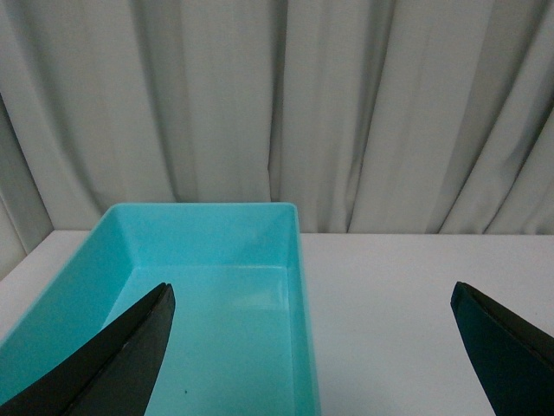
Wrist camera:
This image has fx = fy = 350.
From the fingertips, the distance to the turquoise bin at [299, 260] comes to 9.9 in.
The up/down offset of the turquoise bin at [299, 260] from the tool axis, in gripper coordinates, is 5.8 in down.
